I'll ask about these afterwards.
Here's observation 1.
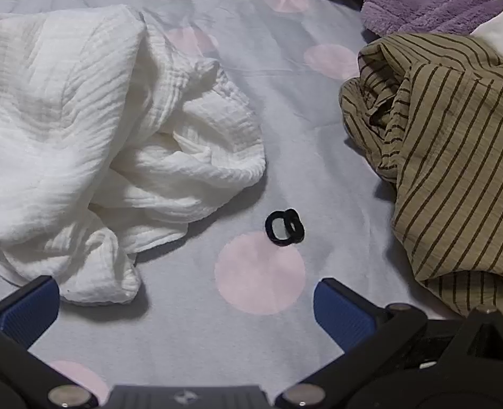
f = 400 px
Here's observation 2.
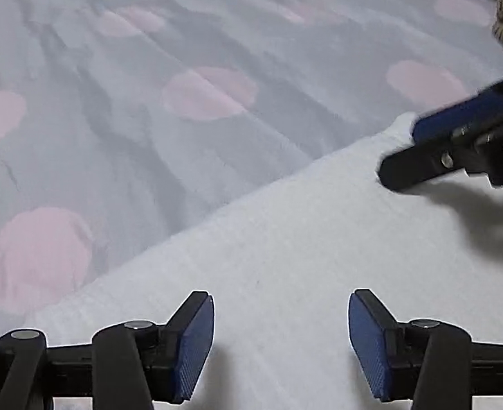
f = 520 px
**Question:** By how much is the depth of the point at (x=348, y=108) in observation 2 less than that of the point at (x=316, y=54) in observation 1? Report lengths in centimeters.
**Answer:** 8.9 cm.

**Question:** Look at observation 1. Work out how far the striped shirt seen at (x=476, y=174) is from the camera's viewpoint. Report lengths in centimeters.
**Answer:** ~27.3 cm.

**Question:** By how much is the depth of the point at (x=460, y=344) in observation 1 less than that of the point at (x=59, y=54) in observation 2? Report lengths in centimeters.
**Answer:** 34.4 cm.

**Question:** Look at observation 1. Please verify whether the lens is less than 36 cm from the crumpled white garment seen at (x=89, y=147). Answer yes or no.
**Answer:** Yes.

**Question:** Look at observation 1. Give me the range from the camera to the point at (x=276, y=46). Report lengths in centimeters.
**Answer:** ~45.9 cm.

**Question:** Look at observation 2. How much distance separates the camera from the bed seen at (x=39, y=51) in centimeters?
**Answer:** ~42.0 cm.

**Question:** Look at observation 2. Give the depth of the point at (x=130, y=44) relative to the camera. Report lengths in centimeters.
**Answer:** ~42.7 cm.

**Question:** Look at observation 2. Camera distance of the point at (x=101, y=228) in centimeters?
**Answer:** ~28.5 cm.

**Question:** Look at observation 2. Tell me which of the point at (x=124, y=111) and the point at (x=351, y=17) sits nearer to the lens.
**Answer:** The point at (x=124, y=111).

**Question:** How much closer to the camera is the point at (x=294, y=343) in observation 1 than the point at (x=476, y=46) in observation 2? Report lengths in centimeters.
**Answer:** 17.0 cm.

